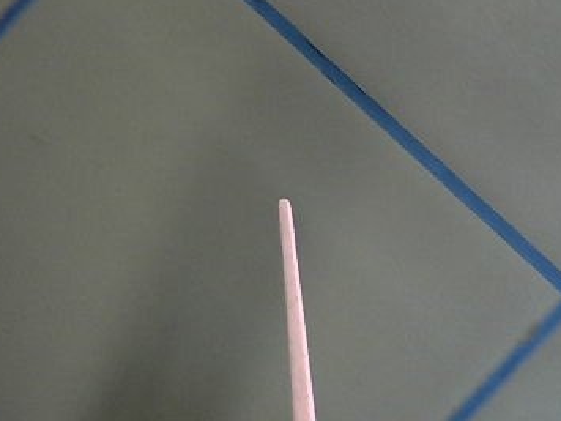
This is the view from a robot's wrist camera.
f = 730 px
| point (x=114, y=383) depth value | 49 cm. |
| point (x=145, y=398) distance to camera | 49 cm. |
| point (x=380, y=40) distance from viewpoint | 49 cm. |
| measured depth of point (x=188, y=294) | 49 cm. |
| point (x=226, y=391) z-depth | 49 cm. |
